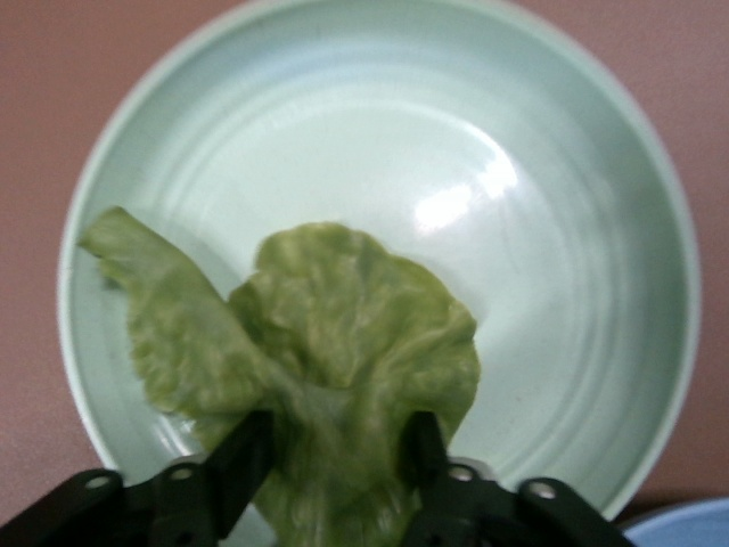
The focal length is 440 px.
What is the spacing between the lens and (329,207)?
162 mm

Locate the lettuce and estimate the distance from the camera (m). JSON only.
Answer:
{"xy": [329, 342], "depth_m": 0.145}

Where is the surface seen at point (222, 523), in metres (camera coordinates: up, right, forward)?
(-0.061, -0.036, 0.108)

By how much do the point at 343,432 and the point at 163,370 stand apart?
0.197 ft

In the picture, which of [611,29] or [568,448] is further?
[611,29]

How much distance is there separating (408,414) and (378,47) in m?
0.134

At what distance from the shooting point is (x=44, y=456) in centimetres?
15.5

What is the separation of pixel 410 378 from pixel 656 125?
0.142 metres

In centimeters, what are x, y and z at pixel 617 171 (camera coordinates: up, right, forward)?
(4.0, 9.4, 16.4)

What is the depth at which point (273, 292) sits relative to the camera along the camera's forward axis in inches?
5.91

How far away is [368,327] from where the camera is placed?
5.80 inches

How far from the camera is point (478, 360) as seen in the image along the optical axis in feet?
0.498

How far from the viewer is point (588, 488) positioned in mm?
149

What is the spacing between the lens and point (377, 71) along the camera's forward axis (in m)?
0.168

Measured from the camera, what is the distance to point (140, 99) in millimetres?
157

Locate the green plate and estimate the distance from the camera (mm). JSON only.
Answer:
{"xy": [570, 227], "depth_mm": 165}

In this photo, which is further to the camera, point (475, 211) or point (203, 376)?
point (475, 211)

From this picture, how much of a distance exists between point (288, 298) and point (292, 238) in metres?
0.021
